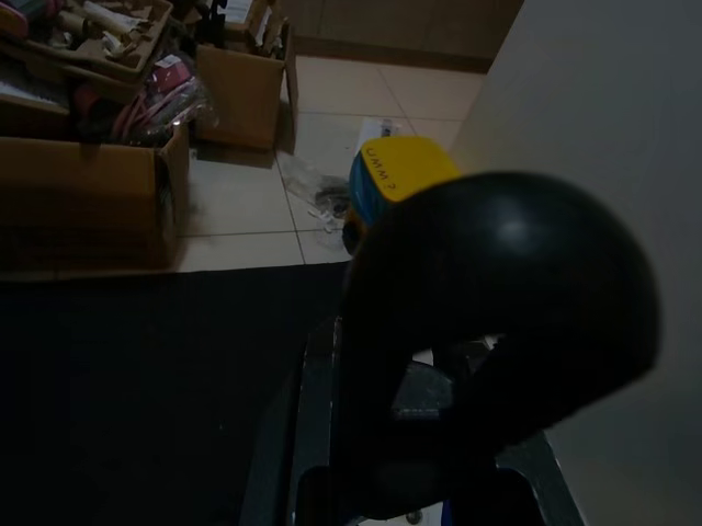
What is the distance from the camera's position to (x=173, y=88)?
84.7 cm

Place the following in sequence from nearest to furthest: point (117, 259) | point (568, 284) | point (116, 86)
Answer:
point (568, 284), point (116, 86), point (117, 259)

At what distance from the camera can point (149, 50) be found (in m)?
0.806

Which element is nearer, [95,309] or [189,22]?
[95,309]

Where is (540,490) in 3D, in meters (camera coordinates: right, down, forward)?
(0.026, 0.033, 0.063)

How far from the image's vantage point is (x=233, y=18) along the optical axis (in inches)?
42.09

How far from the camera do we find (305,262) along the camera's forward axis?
1.122m

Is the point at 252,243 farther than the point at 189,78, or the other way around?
the point at 252,243

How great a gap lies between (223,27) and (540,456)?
1.211m

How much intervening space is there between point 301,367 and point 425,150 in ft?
3.481

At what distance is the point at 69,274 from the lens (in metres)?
0.940

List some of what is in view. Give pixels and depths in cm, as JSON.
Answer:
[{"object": "yellow bin", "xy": [404, 173], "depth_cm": 101.1}]

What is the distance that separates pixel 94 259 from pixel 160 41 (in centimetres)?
45.7

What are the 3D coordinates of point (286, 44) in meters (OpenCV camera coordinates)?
(-0.185, -0.584, 1.202)

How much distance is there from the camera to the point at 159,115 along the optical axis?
84.1 cm

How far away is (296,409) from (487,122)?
3.215ft

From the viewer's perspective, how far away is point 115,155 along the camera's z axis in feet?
2.512

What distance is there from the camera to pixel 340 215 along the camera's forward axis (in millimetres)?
1244
